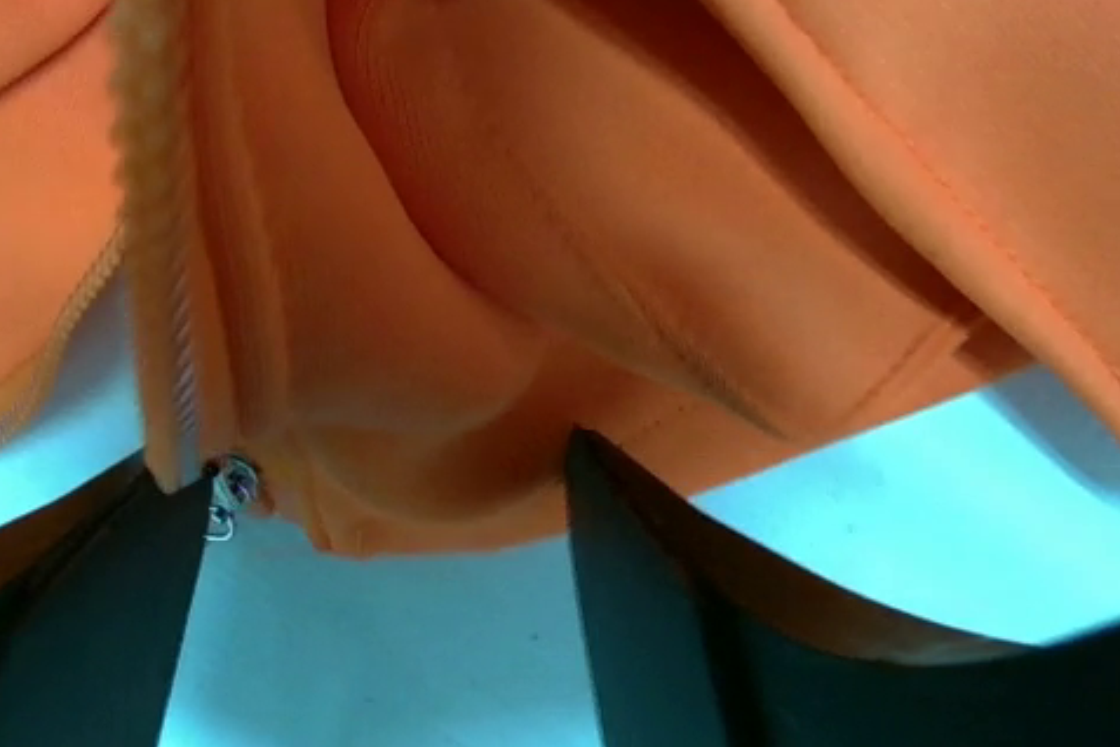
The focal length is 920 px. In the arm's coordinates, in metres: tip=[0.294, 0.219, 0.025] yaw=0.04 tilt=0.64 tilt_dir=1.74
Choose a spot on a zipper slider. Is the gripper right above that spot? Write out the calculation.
Zipper slider: pixel (233, 489)
Where the gripper would land: (386, 452)
Gap right in the image ≈ -0.030 m
Gap up in the image ≈ -0.013 m
Image right, in the arm's axes = (cos(yaw), sin(yaw)) = (cos(0.04), sin(0.04)) = (0.999, 0.040)
Image up, in the arm's axes = (-sin(yaw), cos(yaw)) = (-0.040, 0.999)
Move = gap right × image right + gap up × image up = -0.030 × (0.999, 0.040) + (-0.013) × (-0.040, 0.999) = (-0.029, -0.014) m
New position = tip + move = (0.294, 0.219) + (-0.029, -0.014) = (0.265, 0.205) m
Distance to move = √((-0.029)² + (-0.014)²) = 0.032 m
Lined up (within 0.02 m)? 0.032 ≥ 0.02, so no
